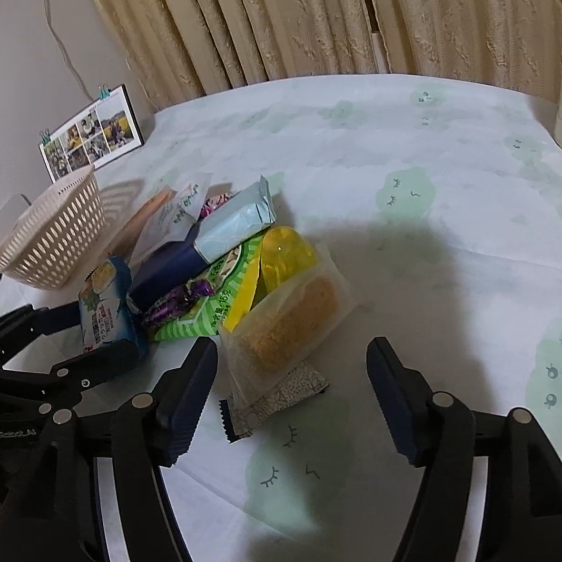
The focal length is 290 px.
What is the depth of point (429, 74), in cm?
55.8
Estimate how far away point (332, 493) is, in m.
0.10
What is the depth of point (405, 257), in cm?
16.6
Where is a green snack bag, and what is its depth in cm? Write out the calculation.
Pixel: (227, 272)
Endpoints: (183, 337), (261, 233)
Size in the image = √((261 − 183)² + (337 − 233)²) = 130 px
Real size ≈ 7.4 cm
Depth = focal length × real size / size in the image = 290 × 7.4 / 130 = 16.5 cm
